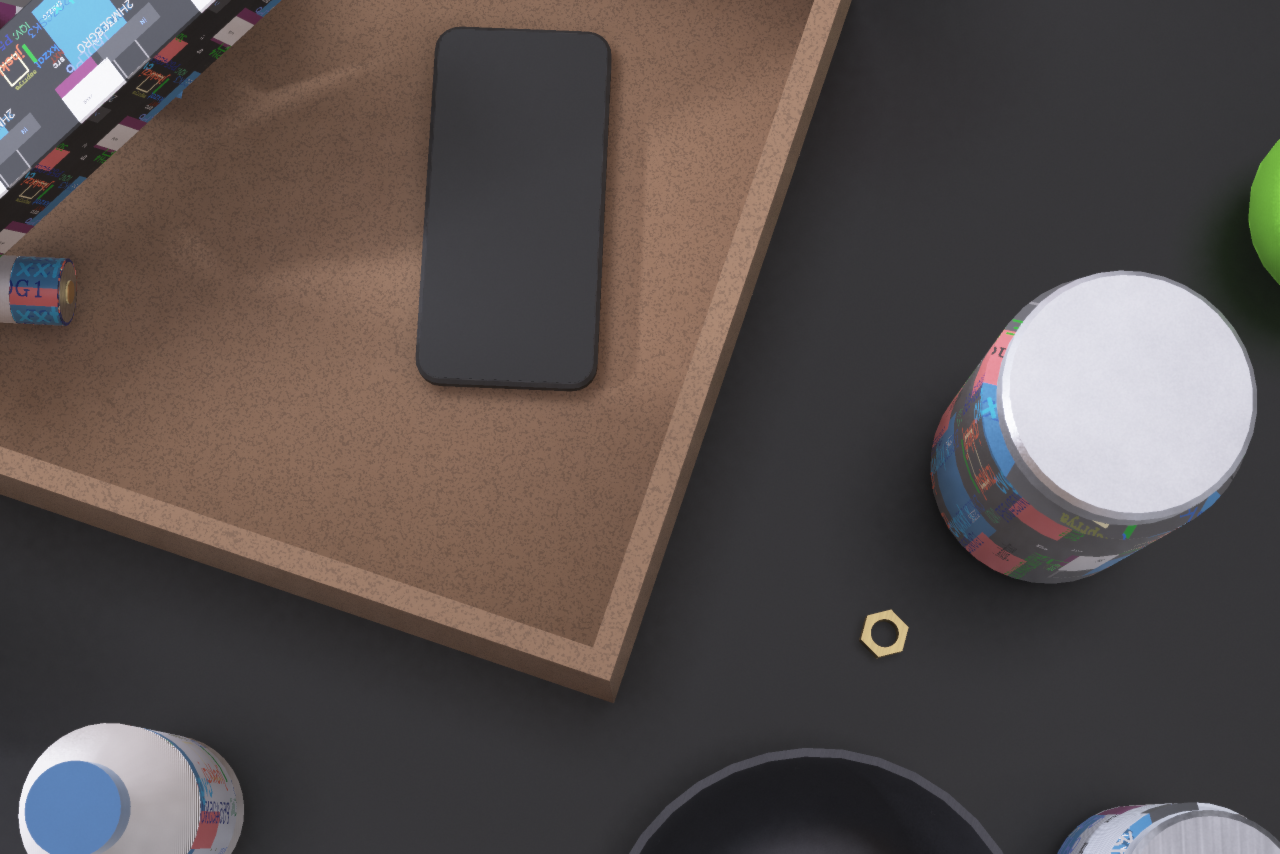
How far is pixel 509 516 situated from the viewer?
0.801m

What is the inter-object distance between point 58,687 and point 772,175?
13.13 inches

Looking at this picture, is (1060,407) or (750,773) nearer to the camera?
(1060,407)

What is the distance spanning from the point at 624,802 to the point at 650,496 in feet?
0.507

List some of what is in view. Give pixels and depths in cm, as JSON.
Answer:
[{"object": "jar", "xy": [1094, 427], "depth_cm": 65.9}, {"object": "bottle", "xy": [130, 795], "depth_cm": 66.9}]

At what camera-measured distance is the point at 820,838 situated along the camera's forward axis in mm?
772

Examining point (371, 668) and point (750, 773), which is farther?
point (371, 668)

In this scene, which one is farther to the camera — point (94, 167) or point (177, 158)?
point (177, 158)

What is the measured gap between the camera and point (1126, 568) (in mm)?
800

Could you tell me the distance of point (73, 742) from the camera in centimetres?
68.8

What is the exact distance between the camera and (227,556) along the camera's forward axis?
70.8cm

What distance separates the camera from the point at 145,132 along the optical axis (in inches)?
32.68

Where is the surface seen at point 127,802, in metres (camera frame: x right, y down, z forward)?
(-0.162, 0.119, 0.661)

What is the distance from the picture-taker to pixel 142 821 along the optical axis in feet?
2.205

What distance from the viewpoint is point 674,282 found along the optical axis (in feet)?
2.685

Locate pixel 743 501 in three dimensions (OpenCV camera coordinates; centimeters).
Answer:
(4.0, 2.9, 80.5)

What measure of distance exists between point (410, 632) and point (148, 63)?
0.228 meters

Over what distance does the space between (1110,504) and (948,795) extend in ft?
0.431
